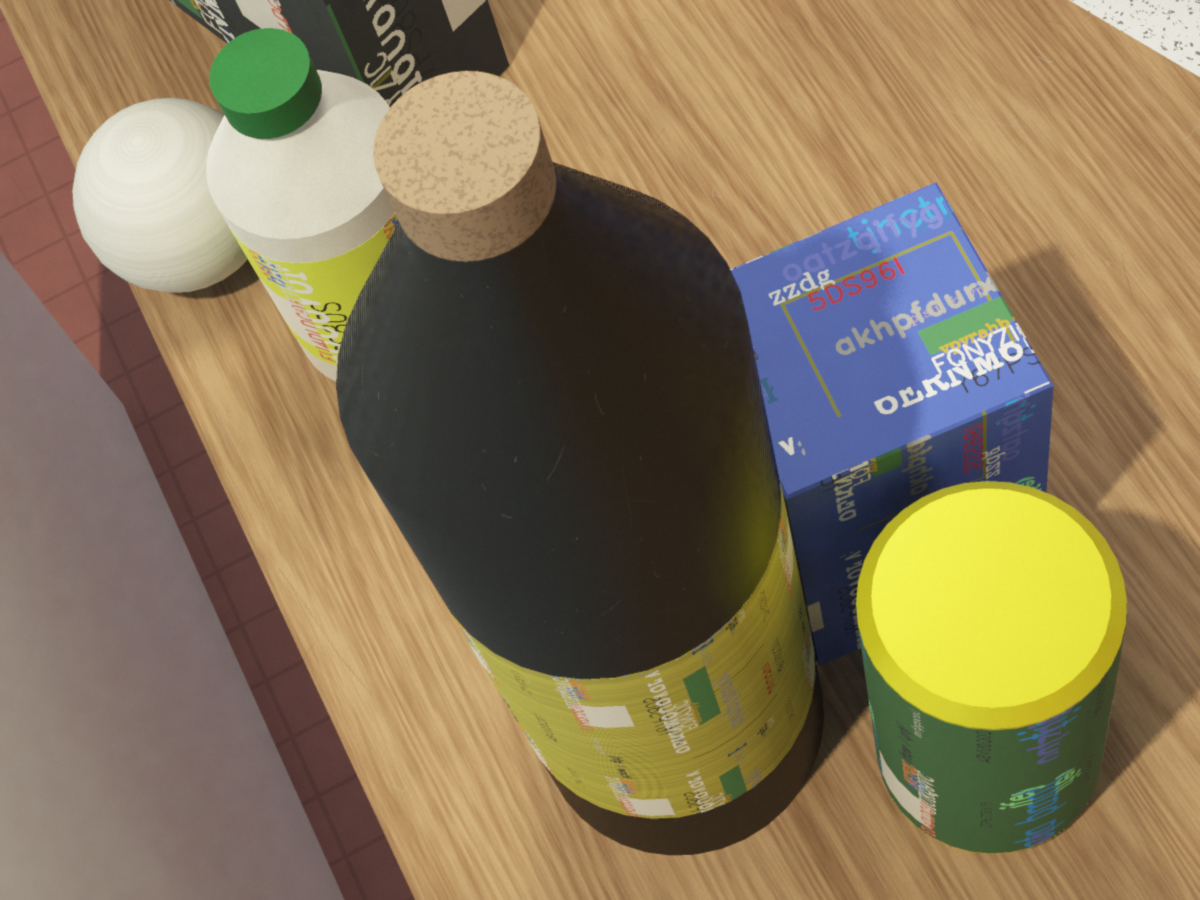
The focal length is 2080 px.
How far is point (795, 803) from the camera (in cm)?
62.2
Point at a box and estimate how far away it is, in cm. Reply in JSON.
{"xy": [886, 387], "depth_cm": 53.9}
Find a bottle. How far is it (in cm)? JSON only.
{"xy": [585, 470], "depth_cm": 40.5}
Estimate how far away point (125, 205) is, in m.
0.687
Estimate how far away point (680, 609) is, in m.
0.461
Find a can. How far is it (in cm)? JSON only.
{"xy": [990, 662], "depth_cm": 50.5}
